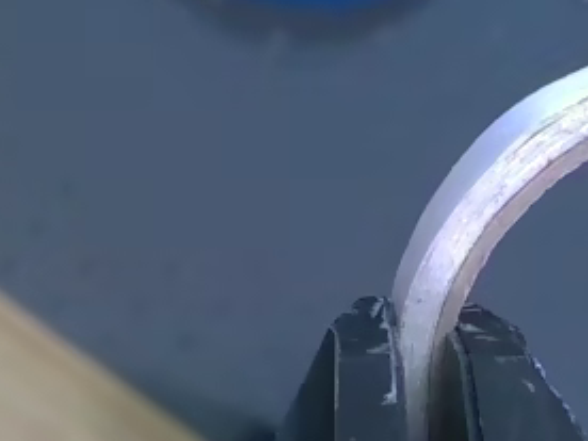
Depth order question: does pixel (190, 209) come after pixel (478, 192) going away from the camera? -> yes
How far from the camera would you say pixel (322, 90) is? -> 286mm
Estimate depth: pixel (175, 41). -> 289mm
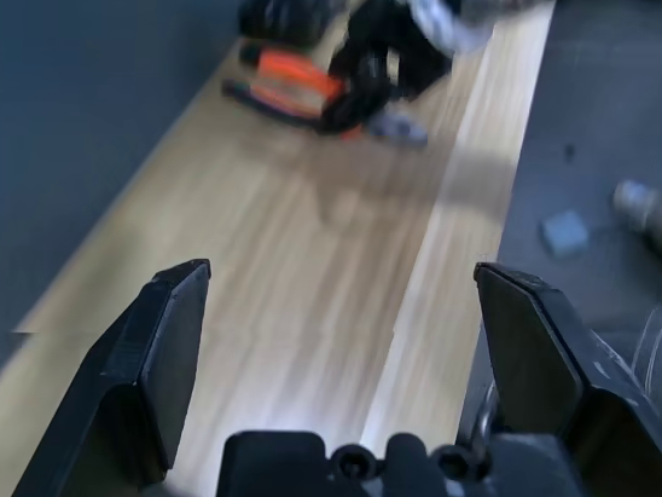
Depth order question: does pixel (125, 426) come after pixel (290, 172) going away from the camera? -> no
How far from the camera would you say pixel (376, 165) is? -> 401mm
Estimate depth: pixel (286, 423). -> 285mm
